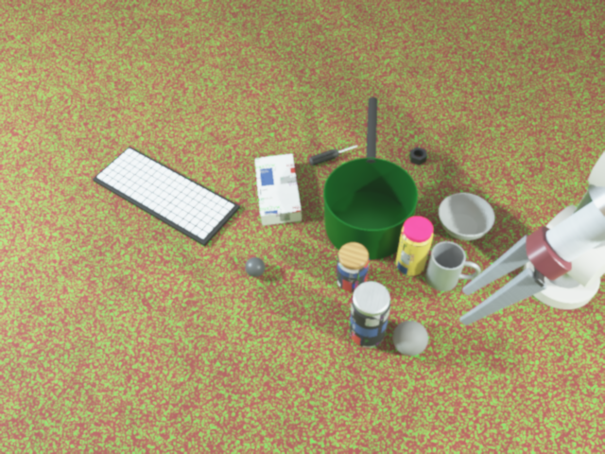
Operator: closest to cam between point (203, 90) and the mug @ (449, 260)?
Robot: the mug @ (449, 260)
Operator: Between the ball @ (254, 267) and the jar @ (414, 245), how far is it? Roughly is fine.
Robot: 33 cm
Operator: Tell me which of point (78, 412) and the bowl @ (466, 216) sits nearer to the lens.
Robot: point (78, 412)
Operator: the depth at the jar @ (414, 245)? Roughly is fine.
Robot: 111 cm
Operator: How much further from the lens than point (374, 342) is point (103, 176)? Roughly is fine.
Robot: 29 cm
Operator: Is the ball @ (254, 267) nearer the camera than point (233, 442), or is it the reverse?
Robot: point (233, 442)
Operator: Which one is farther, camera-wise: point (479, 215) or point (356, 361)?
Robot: point (479, 215)
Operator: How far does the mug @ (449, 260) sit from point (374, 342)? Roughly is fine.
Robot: 25 cm
